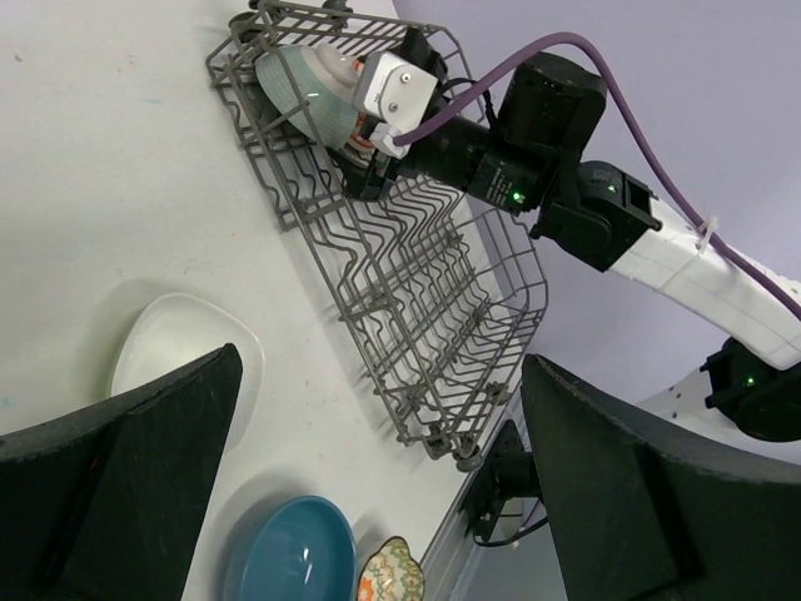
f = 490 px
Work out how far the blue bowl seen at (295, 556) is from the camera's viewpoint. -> 15.8 in
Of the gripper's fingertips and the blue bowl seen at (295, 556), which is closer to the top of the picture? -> The gripper's fingertips
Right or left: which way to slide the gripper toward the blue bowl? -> Left
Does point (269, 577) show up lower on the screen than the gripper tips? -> Yes
